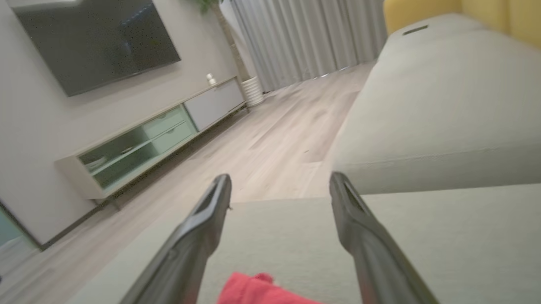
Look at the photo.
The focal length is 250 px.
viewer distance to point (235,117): 3.3 metres
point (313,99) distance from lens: 2.6 metres
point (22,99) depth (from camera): 1.7 metres
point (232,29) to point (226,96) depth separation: 0.8 metres
